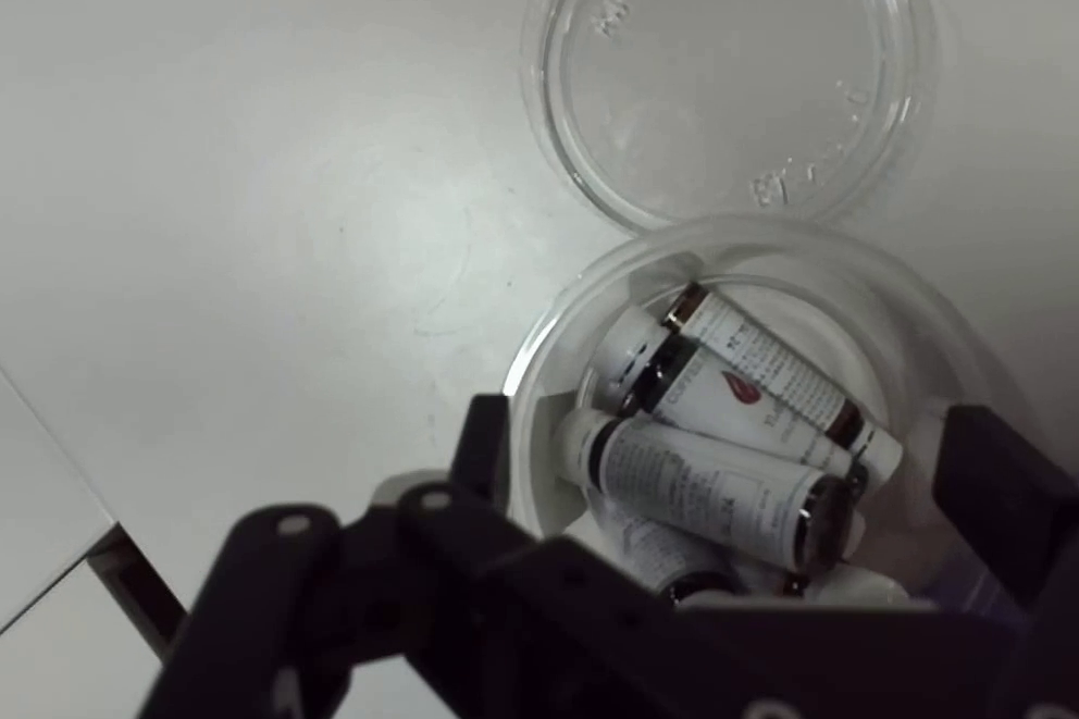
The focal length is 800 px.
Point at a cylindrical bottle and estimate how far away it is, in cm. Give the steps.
Position in the image: (770, 507)
Edges: (694, 534), (721, 442)
Apparent span = √((721 − 694)² + (534 − 442)²) = 96 px
True span ≈ 2.4 cm
Distance = focal length × true span ÷ apparent span = 800 × 2.4 ÷ 96 = 20.0 cm
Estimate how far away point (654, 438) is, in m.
0.206
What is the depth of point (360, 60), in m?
0.275
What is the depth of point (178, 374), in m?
0.289
